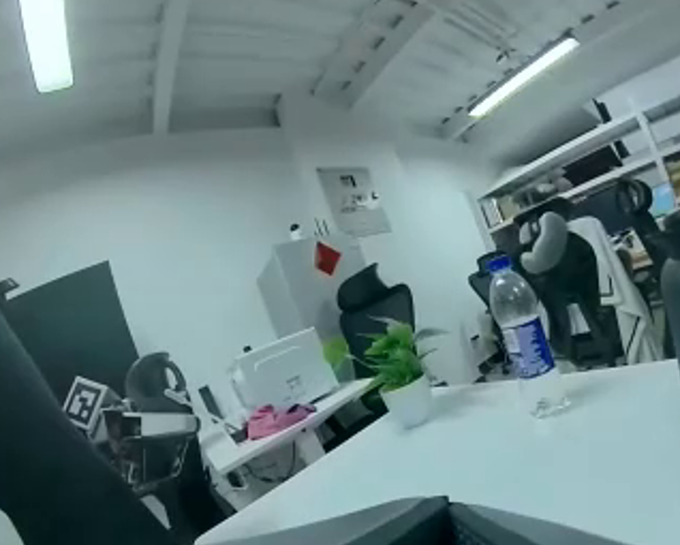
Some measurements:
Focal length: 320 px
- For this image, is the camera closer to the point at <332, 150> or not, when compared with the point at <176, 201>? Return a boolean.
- False
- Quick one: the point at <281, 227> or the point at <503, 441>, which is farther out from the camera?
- The point at <281, 227>.
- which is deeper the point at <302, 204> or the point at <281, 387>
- The point at <302, 204>.
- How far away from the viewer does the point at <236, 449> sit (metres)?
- 0.97 m.
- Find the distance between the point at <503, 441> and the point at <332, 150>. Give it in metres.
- 2.79 m.
